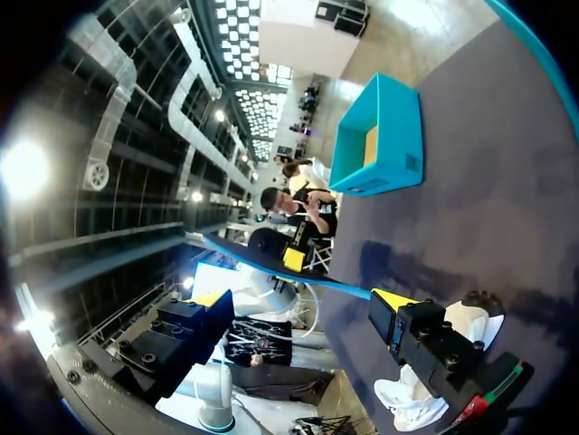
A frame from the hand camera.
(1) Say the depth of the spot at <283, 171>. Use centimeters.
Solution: Its depth is about 235.3 cm.
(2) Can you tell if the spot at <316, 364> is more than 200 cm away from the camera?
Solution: Nope.
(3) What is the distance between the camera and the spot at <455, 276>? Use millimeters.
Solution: 251 mm or so.
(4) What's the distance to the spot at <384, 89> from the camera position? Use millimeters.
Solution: The camera is 370 mm from the spot at <384, 89>.
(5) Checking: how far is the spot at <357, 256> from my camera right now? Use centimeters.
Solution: The depth is 67.8 cm.
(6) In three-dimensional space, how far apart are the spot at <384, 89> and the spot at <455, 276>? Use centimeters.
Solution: Estimated: 46.3 cm.
